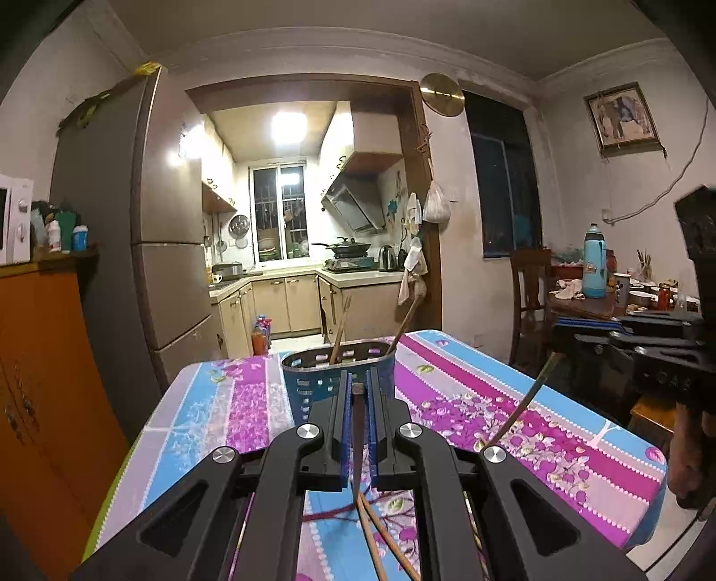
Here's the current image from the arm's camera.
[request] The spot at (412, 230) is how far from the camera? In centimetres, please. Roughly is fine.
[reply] ~168 centimetres
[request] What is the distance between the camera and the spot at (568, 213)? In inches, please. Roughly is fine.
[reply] ~69 inches
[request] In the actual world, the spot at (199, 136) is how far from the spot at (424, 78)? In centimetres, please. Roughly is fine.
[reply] ~145 centimetres
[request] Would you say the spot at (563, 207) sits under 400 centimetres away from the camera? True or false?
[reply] True
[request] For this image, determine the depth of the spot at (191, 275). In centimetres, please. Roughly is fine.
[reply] ~103 centimetres
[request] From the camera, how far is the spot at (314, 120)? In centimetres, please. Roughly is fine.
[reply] ~226 centimetres
